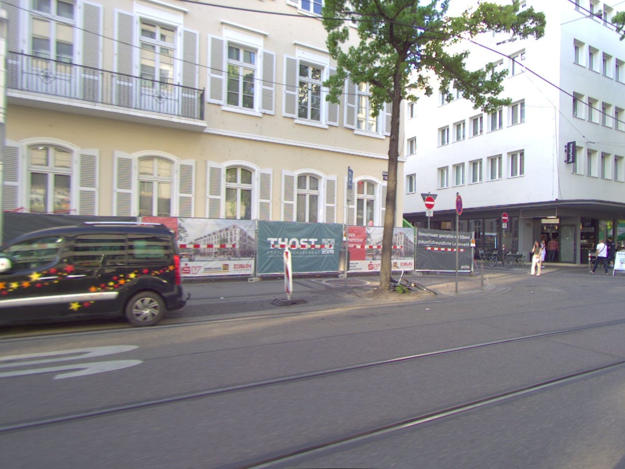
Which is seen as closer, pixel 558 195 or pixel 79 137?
pixel 79 137

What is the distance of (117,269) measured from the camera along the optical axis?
7.04 metres

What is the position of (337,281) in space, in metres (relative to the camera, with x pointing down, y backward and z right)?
(1.47, -12.35, 0.81)

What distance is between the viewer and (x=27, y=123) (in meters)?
11.1

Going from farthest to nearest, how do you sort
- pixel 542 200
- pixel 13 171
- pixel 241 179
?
pixel 542 200, pixel 241 179, pixel 13 171

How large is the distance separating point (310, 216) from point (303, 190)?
40.6 inches

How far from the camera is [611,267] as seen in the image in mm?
20339

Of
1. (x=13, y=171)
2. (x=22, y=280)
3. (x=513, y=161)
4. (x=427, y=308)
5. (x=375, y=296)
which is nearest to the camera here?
(x=22, y=280)

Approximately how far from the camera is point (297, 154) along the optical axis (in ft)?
47.8

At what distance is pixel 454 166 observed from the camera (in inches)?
1159

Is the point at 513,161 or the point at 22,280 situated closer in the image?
the point at 22,280

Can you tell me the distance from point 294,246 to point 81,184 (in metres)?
6.66

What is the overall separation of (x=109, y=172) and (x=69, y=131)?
55.8 inches

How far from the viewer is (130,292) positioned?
728 cm

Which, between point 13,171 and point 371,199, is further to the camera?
point 371,199

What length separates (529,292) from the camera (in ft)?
36.3

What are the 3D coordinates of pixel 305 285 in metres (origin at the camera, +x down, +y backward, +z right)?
(1.48, -11.63, -0.19)

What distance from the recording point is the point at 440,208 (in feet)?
93.2

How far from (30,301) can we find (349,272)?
35.1 ft

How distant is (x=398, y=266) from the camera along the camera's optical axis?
1594 cm

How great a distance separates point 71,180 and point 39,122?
5.38 feet

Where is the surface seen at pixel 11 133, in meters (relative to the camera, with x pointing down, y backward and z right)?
(-2.59, -10.94, -8.04)

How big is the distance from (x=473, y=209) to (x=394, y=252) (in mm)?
14227
